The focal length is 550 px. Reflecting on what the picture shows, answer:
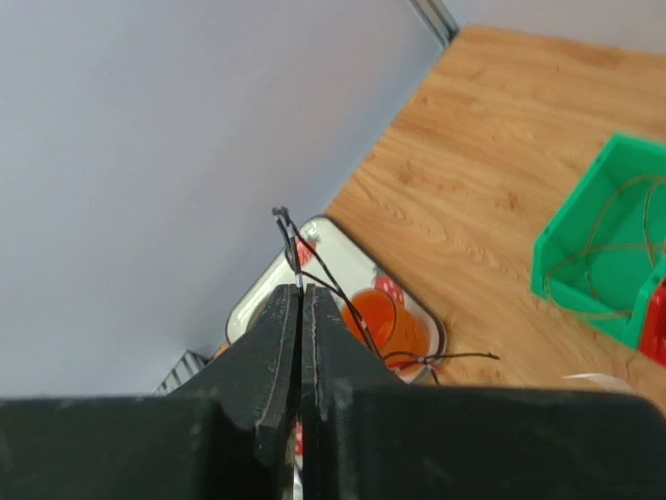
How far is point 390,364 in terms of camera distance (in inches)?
25.31

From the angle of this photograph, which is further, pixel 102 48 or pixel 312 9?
pixel 312 9

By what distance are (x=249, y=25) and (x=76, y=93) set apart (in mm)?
262

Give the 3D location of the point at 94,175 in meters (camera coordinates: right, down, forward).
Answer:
(-0.341, -0.106, 0.759)

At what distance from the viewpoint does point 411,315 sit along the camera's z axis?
66.9 cm

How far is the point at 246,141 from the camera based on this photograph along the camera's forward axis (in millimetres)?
862

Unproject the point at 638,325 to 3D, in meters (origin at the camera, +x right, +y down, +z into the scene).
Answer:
(0.272, 0.067, 0.507)

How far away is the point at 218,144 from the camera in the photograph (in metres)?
0.840

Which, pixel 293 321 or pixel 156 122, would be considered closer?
pixel 293 321

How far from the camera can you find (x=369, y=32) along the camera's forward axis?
887 mm

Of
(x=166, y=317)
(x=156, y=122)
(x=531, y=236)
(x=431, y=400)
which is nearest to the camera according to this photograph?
(x=431, y=400)

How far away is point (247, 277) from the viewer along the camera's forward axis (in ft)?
3.228

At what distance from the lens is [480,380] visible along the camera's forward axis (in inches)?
24.80

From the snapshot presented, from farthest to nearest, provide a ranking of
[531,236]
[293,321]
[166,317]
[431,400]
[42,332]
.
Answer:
[166,317], [42,332], [531,236], [293,321], [431,400]

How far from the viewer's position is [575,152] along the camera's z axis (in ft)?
2.242

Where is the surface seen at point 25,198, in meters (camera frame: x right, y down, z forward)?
(-0.423, -0.071, 0.724)

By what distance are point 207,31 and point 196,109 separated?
111mm

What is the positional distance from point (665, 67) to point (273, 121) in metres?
0.532

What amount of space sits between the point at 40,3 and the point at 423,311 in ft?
1.983

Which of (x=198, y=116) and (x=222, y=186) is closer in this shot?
(x=198, y=116)

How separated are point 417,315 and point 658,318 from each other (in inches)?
10.93

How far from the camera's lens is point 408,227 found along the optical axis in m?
0.796

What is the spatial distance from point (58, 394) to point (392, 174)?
65.5cm
